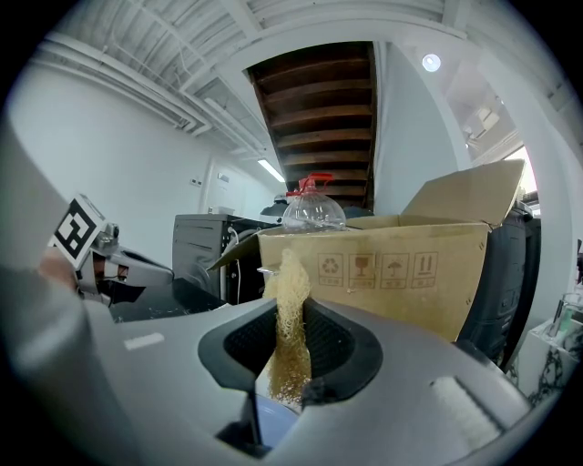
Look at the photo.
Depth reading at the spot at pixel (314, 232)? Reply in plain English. About 44 cm from the camera.
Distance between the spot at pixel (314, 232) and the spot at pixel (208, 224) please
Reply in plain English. Approximately 51 cm.
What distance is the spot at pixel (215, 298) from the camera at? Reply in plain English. 38 cm.
